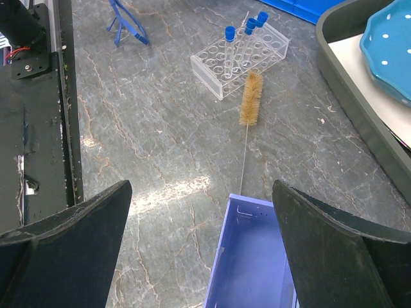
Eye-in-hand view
**how far left-right is the bristle brush at pixel (251, 89) relative to the hand
I need it in centimeters. Round it. Reply in plain English.**
7 cm to the right.

**Give the horizontal offset in the image from the fingertips to the lavender box at pixel (257, 257). I need it in centimeters. Round it. Reply in plain English.**
I'd say 6 cm to the right.

**From the tips of the fingers, how far forward along the approach axis is the bristle brush at pixel (251, 89) (centimeters)? Round it. Reply in plain English.**
That'd be 22 cm.

**The test-tube rack at pixel (242, 58): how far in front of the fingers, along the direction the hand points (centimeters)? Round it. Reply in plain English.**
It's 28 cm.

**If the gripper were to line up with the test-tube rack at pixel (242, 58), would it shift left or right? Reply in plain English.**
Pretty sure it's right.

